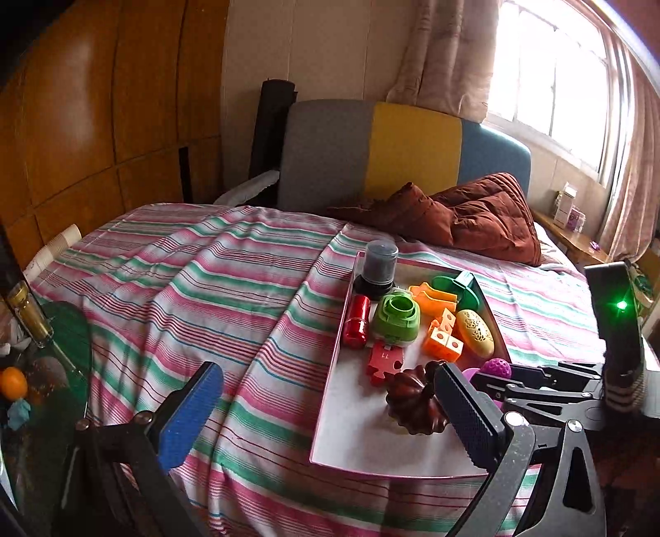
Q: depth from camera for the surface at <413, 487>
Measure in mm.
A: Approx. 145 millimetres.
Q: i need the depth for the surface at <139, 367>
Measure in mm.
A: Approx. 206 millimetres.
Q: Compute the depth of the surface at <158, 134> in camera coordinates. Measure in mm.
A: Approx. 752 millimetres.
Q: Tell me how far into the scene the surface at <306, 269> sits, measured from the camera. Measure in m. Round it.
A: Approx. 0.38 metres.
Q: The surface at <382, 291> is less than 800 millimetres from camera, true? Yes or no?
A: Yes.
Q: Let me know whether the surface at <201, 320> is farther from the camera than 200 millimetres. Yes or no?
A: Yes.
